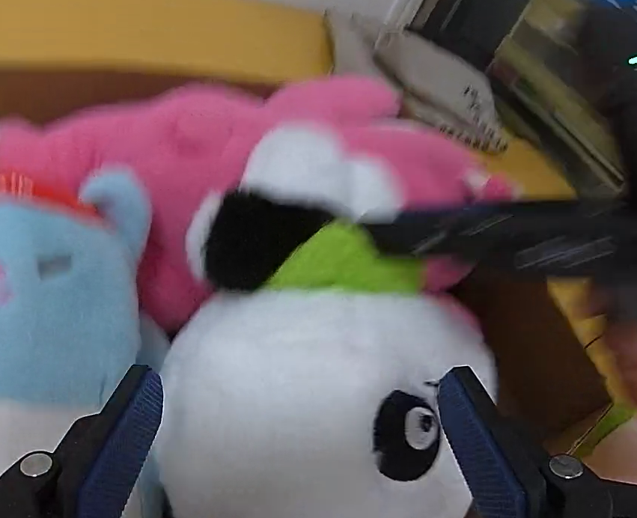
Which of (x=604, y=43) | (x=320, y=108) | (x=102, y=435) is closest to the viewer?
(x=102, y=435)

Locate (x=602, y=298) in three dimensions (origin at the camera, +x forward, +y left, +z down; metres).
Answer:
(0.166, -0.119, 0.017)

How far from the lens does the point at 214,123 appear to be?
0.817 ft

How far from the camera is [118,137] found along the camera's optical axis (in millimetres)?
246

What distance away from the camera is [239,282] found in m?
0.186

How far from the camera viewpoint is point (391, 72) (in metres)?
0.664

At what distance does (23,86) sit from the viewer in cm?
28.0

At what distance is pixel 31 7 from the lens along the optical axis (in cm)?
50.3

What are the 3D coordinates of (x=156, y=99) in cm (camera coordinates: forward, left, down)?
(35.5, 13.6, -13.5)

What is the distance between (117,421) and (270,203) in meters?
0.119

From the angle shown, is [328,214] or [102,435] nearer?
[102,435]

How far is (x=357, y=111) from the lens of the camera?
365 millimetres

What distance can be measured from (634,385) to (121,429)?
0.662 feet

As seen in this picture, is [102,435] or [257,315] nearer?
[102,435]

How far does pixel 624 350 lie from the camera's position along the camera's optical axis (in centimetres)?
16.5

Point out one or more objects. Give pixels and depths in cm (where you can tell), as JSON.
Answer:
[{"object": "panda toy", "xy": [308, 436]}, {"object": "pink toy", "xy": [174, 159], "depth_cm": 23.9}]

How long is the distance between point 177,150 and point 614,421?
1.151ft

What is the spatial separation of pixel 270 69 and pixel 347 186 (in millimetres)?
471
